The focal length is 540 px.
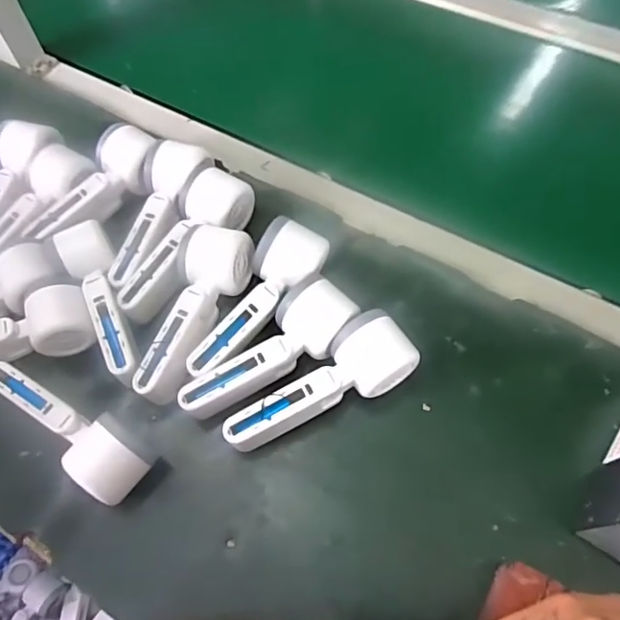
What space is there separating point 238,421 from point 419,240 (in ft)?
0.812

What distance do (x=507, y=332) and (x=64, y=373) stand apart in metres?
0.405

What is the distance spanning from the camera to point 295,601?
391 millimetres

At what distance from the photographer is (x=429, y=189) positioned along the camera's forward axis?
0.662 meters

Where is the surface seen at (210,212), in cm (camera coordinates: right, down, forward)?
(-9.6, -9.1, 51.6)

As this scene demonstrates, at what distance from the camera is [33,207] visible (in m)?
0.517

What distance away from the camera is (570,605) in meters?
0.320

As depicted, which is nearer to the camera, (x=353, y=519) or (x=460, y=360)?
(x=353, y=519)

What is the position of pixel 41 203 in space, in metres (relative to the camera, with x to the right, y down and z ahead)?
(-0.264, -0.102, 0.519)

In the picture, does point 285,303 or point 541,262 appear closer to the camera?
point 285,303

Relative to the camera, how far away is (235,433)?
418 millimetres

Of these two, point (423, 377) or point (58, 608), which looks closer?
point (423, 377)

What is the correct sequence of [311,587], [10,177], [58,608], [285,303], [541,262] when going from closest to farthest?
[311,587] < [285,303] < [10,177] < [541,262] < [58,608]

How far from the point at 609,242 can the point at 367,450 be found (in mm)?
355

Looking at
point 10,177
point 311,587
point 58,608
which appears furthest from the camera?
point 58,608

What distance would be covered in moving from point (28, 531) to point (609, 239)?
623mm

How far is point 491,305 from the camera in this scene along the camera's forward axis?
492mm

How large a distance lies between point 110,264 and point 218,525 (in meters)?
0.258

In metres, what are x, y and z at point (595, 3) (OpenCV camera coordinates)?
(0.445, -0.476, 0.924)

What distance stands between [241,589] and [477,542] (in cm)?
18.5

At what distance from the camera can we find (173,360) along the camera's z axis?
44.8 cm

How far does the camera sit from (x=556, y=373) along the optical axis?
46.2 centimetres

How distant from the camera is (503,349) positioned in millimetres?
476
